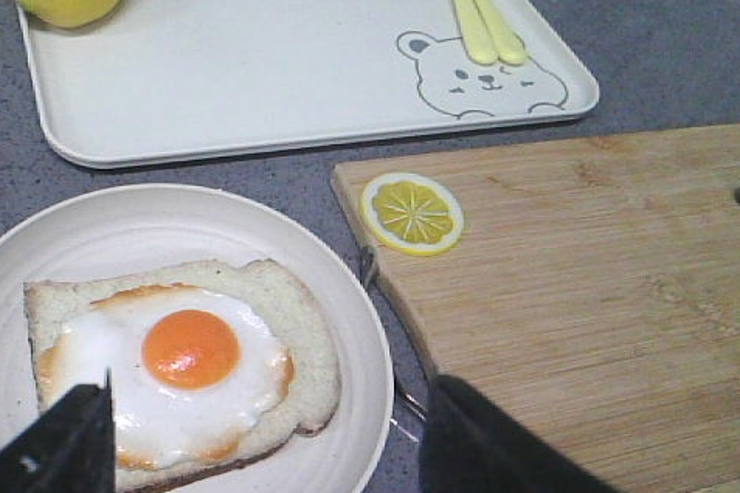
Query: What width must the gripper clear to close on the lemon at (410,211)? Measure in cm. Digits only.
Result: 5.8
